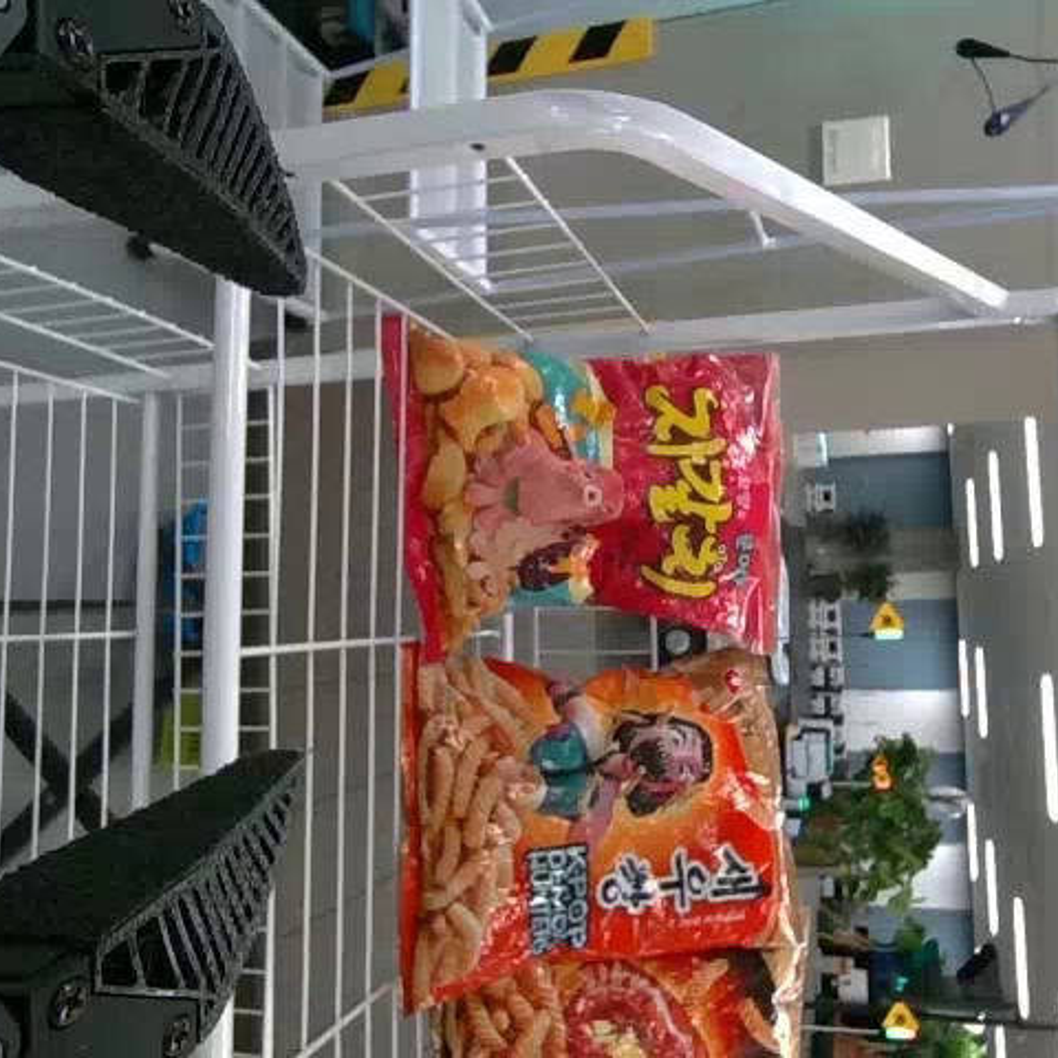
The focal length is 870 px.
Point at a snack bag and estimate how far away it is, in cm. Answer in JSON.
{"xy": [596, 821], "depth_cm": 43.2}
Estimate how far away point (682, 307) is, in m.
1.63
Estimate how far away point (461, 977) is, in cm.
40.0
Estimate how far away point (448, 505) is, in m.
0.43
